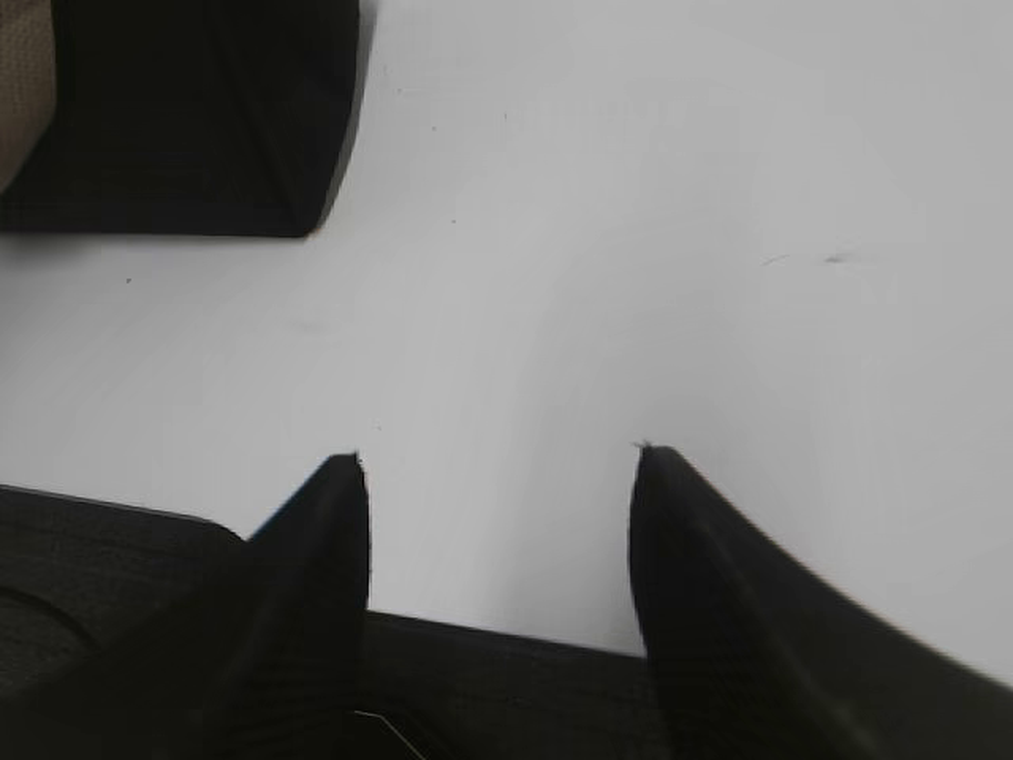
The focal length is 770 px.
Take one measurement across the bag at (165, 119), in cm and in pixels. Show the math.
Real span ~ 14.1 cm
Edge pixels: (34, 119), (358, 119)
Span in the image = 358 - 34 = 324 px
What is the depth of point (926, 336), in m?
0.33
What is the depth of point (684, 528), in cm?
9.4
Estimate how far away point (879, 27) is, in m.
0.40
